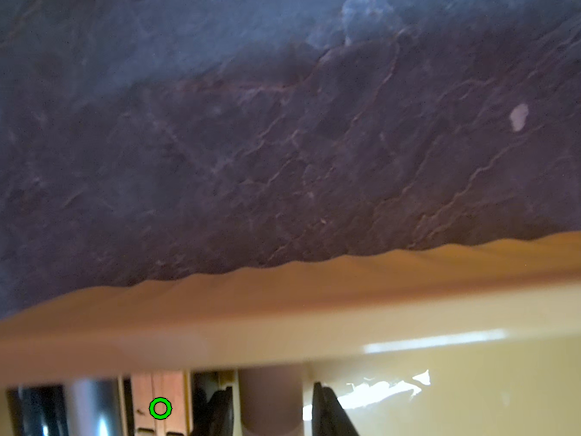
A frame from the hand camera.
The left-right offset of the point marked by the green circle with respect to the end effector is 1.3 inches left.
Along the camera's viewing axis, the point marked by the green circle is 3.3 inches out.
